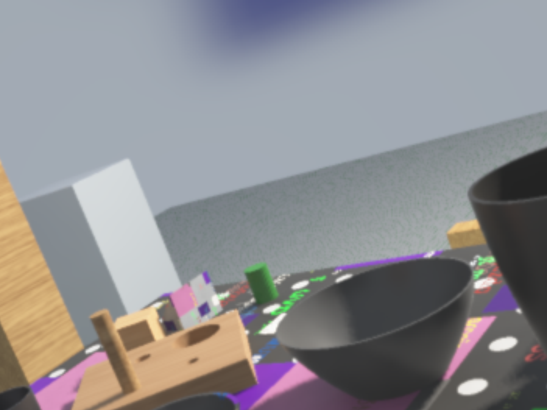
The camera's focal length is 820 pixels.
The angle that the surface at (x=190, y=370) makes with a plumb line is 88°.
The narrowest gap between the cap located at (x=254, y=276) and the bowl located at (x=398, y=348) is 18.6 centimetres.
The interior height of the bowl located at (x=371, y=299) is 4.3 centimetres.
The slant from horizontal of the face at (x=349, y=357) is 69°.
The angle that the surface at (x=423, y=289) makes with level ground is 61°.
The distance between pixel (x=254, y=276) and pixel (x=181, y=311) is 7.1 centimetres.
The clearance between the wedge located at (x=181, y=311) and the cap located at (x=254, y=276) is 3.6 centimetres.
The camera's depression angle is 10°.
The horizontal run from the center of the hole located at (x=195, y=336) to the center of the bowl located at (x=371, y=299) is 19.5 centimetres.
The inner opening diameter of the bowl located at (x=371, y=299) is 11.7 centimetres.
